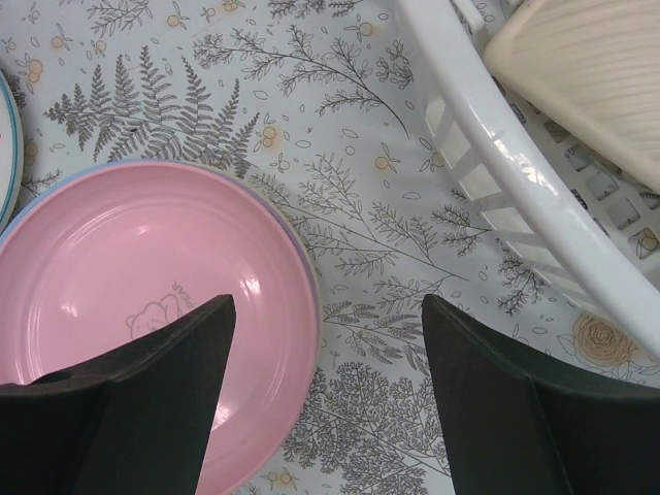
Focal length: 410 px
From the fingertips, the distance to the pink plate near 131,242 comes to 16.2 cm.
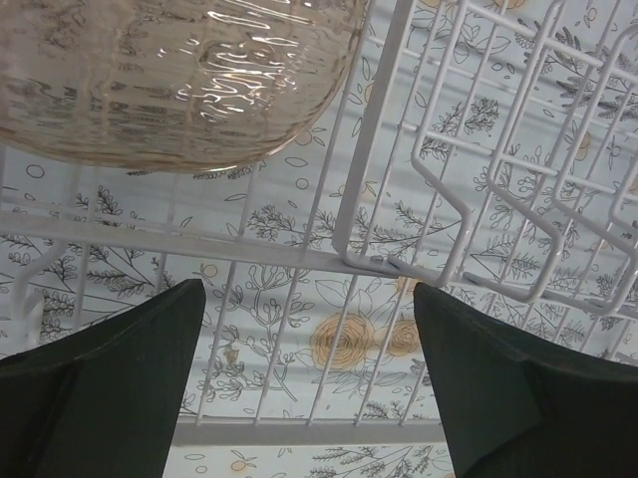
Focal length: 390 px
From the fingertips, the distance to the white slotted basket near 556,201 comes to 16.4 cm.
